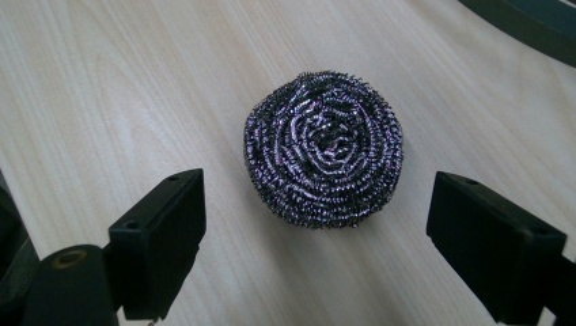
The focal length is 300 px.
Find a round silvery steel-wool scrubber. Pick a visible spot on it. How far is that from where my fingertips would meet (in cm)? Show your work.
Where the fingertips would meet: pixel (310, 180), depth: about 11.2 cm
Round silvery steel-wool scrubber: pixel (325, 154), depth: about 10.3 cm
Ahead = object depth - fingertip depth = 10.3 - 11.2 = -0.9 cm
Right of the fingertips: about 0.4 cm
Down from the fingertips: about -1.0 cm
Total distance = sqrt(ahead^2 + right^2 + down^2) = sqrt((-0.9)^2 + 0.4^2 + (-1.0)^2) = 1.4 cm
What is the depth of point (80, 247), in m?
0.062
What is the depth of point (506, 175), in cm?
13.5
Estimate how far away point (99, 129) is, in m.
0.148
